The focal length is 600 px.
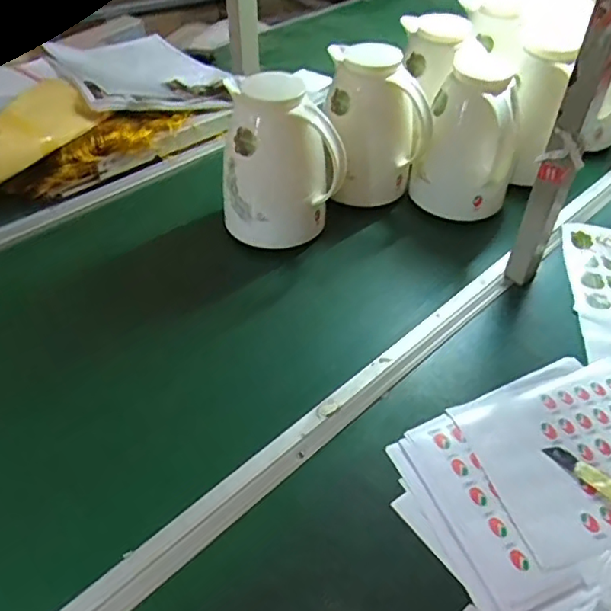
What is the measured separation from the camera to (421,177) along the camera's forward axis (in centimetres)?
92.3

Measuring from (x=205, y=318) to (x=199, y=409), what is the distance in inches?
6.28

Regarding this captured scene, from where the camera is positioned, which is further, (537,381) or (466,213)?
(466,213)

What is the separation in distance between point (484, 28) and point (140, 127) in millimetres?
624

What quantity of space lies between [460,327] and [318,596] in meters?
0.378

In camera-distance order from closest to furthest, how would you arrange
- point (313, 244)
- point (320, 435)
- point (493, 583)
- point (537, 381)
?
point (493, 583) → point (320, 435) → point (537, 381) → point (313, 244)

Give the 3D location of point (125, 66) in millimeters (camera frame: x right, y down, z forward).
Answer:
(-326, -433, 1082)

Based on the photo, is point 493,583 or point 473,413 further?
point 473,413

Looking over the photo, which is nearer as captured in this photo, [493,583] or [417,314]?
[493,583]

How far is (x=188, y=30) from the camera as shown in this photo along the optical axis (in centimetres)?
159.5

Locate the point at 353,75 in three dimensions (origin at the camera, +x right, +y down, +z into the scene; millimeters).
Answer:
(66, -317, 822)

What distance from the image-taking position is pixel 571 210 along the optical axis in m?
1.180

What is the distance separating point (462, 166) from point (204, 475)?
0.654m

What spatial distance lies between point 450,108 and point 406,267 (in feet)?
0.859

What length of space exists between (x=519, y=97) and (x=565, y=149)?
20.4 cm

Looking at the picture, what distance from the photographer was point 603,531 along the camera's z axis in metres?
0.561

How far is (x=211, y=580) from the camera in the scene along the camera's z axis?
523mm

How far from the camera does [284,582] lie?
526 millimetres

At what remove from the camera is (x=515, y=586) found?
52.5 centimetres

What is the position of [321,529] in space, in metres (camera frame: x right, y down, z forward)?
(0.015, 0.211, 0.562)

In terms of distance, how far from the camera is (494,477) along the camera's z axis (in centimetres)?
59.7

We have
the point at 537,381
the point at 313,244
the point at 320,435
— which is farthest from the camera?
the point at 313,244

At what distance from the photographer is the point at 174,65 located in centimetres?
113.1
